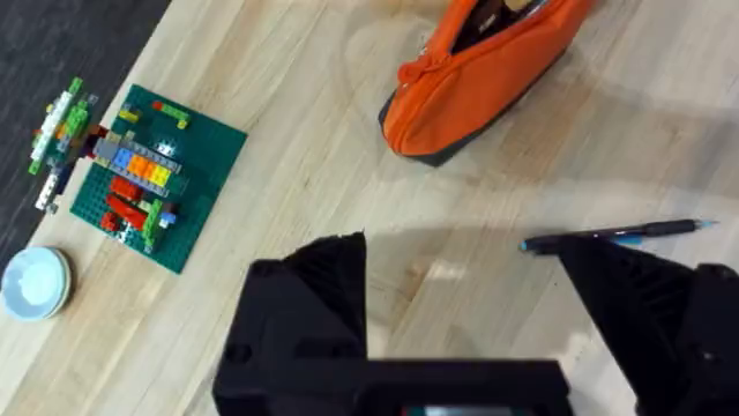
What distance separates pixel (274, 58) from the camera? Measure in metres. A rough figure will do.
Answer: Roughly 0.45 metres
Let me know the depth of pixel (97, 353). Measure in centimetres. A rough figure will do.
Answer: Roughly 44 centimetres
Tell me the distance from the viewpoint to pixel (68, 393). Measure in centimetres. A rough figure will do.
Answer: Roughly 44 centimetres
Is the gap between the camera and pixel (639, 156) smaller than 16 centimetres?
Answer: No
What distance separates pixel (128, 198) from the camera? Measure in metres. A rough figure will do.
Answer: Roughly 0.44 metres
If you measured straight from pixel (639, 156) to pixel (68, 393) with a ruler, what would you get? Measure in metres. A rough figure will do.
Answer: Roughly 0.60 metres
